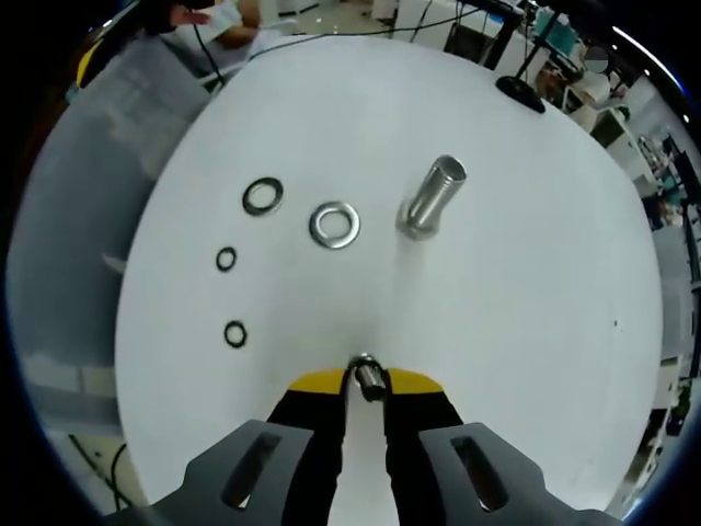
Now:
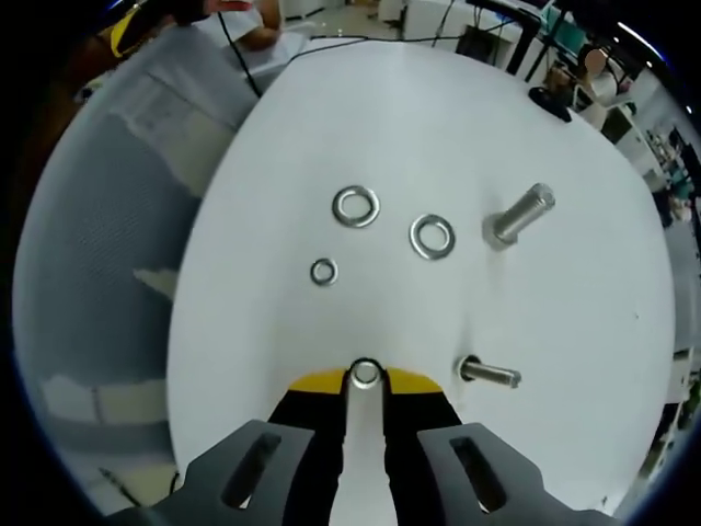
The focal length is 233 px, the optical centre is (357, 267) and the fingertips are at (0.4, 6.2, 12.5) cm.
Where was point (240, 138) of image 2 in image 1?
[188, 138]
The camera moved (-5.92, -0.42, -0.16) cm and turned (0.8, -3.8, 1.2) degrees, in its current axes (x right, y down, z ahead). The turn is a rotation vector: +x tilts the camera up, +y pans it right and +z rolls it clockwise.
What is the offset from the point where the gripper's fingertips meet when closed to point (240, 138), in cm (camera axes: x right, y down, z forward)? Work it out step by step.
Match in image 1: (188, 138)
Lens distortion: too large to triangulate
Estimated depth ≈ 19.6 cm
Right of the camera ≈ -12.4 cm
Down from the camera ≈ -13.7 cm
Offset = (right, down, depth) − fingertips = (-12.4, -13.7, 19.6) − (0.4, 6.2, 12.5) = (-12.8, -19.9, 7.1) cm
Between the fingers? no
